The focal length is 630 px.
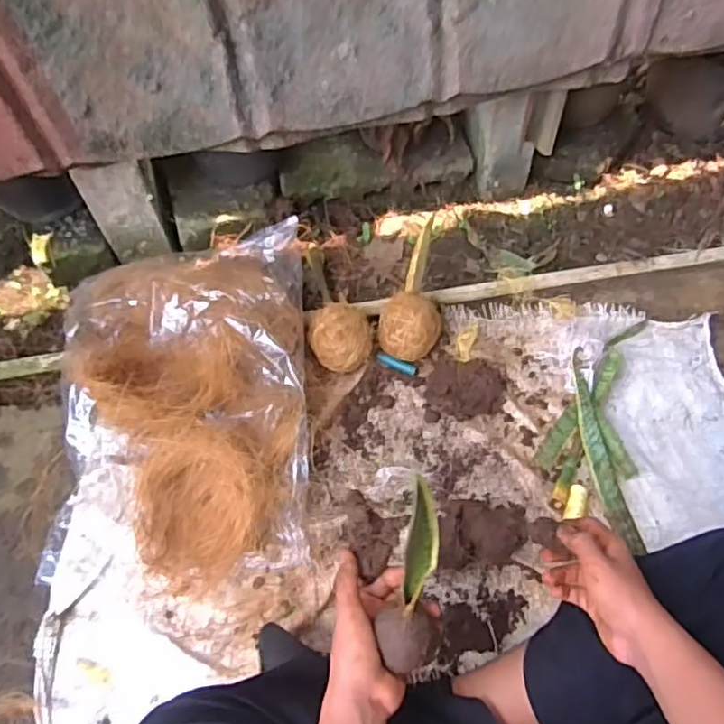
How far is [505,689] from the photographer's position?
0.579 metres

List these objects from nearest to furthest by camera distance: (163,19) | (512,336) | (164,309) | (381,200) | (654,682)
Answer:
(654,682) → (163,19) → (164,309) → (512,336) → (381,200)

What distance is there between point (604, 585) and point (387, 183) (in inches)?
26.21

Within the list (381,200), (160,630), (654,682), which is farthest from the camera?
(381,200)

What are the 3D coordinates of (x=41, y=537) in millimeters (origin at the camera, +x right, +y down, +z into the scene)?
(-373, 211, 754)

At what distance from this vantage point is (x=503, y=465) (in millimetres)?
788

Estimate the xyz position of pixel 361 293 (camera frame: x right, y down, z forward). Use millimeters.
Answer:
(5, -94, 938)

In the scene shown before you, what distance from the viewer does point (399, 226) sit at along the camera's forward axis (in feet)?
3.209

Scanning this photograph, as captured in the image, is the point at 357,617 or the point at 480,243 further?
the point at 480,243

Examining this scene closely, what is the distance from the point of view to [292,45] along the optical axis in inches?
25.22

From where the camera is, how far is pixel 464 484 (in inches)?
30.63

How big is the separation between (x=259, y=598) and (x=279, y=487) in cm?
12.6

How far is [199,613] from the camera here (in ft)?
2.291

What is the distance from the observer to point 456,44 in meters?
0.667

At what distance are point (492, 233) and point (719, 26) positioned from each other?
374mm

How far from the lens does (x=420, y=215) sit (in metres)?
0.995

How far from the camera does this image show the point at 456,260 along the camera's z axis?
0.954 meters

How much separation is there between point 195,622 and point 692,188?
961mm

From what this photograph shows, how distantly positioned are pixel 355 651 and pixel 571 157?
80.4 centimetres

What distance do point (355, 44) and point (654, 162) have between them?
23.74 inches

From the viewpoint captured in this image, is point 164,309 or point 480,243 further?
point 480,243

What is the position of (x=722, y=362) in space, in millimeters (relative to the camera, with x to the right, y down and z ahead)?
(518, 4, 861)

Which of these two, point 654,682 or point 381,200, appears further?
point 381,200
